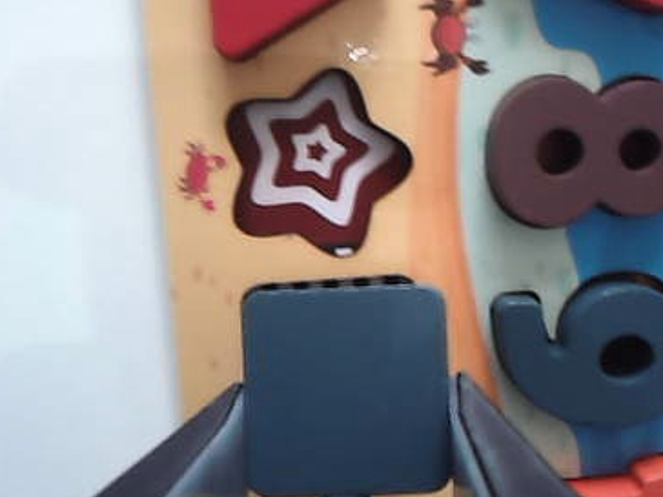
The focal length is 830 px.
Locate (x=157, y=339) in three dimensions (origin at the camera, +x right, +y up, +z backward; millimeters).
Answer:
(-33, -17, -161)

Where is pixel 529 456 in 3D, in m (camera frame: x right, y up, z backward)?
(0.023, -0.024, -0.094)

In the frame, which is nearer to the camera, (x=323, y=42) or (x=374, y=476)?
(x=374, y=476)

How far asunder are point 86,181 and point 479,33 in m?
0.077

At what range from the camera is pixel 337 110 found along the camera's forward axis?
0.159 metres

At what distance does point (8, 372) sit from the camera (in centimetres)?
15.7

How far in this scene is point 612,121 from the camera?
0.481 ft

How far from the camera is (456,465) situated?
114mm

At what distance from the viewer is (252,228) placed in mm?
160

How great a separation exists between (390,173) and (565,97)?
3.5cm

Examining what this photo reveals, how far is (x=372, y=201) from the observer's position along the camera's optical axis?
0.160m

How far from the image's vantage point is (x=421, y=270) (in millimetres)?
159

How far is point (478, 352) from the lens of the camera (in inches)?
6.35

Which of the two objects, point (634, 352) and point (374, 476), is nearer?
point (374, 476)

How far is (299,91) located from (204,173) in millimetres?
23

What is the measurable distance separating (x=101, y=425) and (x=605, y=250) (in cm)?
10.2

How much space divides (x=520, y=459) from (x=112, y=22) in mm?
106

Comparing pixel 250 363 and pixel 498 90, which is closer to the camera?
pixel 250 363

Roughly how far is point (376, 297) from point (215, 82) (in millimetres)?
54

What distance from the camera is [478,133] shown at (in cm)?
15.5

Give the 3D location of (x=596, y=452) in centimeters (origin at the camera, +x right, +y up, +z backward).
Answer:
(5.4, -4.2, -16.5)
